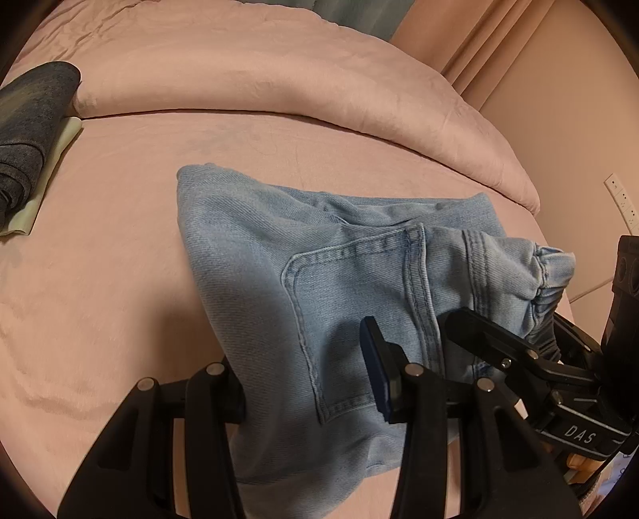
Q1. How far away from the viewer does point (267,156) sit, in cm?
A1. 21.7 cm

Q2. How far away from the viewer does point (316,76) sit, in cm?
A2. 23.2 cm

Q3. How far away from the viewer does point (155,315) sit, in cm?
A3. 12.6 cm

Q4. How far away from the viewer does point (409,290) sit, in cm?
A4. 12.8 cm

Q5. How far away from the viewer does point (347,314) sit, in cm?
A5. 12.5 cm

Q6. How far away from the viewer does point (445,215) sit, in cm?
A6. 14.9 cm

